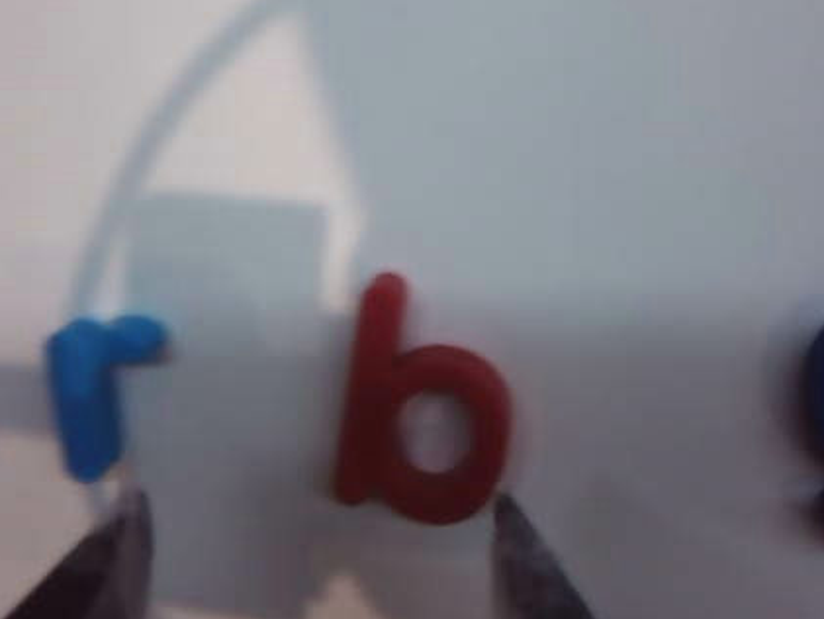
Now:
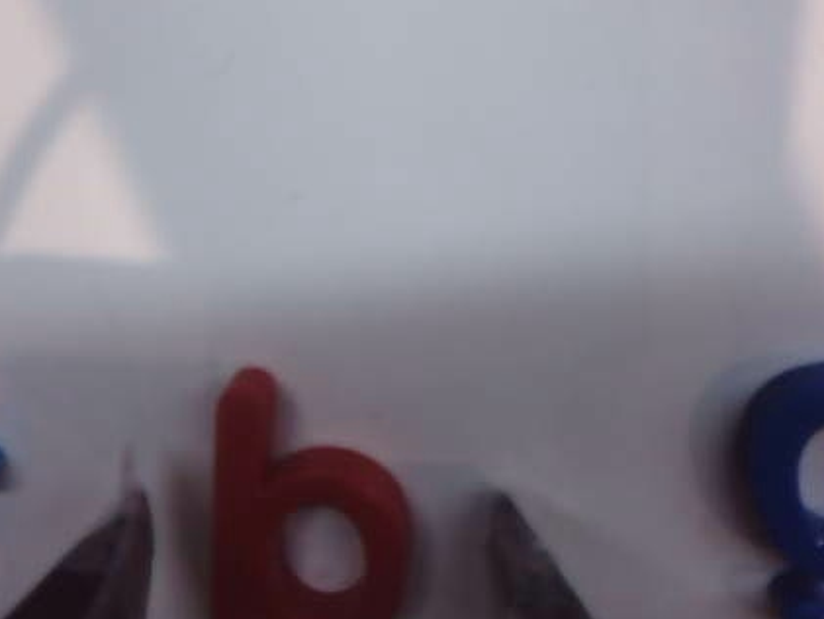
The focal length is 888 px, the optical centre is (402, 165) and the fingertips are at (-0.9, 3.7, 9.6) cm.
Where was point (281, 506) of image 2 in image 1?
[402, 393]
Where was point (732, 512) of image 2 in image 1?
[794, 429]
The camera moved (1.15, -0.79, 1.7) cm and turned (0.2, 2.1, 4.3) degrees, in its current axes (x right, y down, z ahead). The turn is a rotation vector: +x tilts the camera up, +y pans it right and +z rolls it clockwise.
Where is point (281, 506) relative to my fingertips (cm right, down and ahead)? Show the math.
Match in image 1: (402, 393)
Lens distortion: small
Without the rotation = (402, 393) rotated by (-0.2, -2.1, -4.3) degrees = (387, 397)
Disparity in y = 397 - 506 = -109 px
Pixels from centre = 397 - 165 = 232 px
Depth = (focal length * move down - pixels from centre * move ahead) / disparity = (888 * (-0.79) - 232 * 1.7) / (-109) = (-701.52 - 394.4) / (-109) = -1095.92 / (-109) = 10.1 cm
Right of the camera = (x - centre x) * depth / focal length = (281 - 402) * 10.1 / 888 = -1.4 cm
Down from the camera = (y - centre y) * depth / focal length = (506 - 165) * 10.1 / 888 = 3.9 cm
From the fingertips = (right, down, depth) - fingertips = (-1.4, 3.9, 10.1) - (-0.9, 3.7, 9.6) = (-0.5, 0.2, 0.5) cm
Between the fingers? yes
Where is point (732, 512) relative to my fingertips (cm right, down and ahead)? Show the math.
Match in image 1: (794, 429)
Lens distortion: small
Without the rotation = (794, 429) rotated by (-0.2, -2.1, -4.3) degrees = (774, 400)
Disparity in y = 400 - 512 = -112 px
Pixels from centre = 400 - 165 = 235 px
Depth = (focal length * move down - pixels from centre * move ahead) / disparity = (888 * (-0.79) - 235 * 1.7) / (-112) = (-701.52 - 399.5) / (-112) = -1101.02 / (-112) = 9.8 cm
Right of the camera = (x - centre x) * depth / focal length = (732 - 402) * 9.8 / 888 = 3.6 cm
Down from the camera = (y - centre y) * depth / focal length = (512 - 165) * 9.8 / 888 = 3.8 cm
From the fingertips = (right, down, depth) - fingertips = (3.6, 3.8, 9.8) - (-0.9, 3.7, 9.6) = (4.5, 0.1, 0.2) cm
Between the fingers? maybe
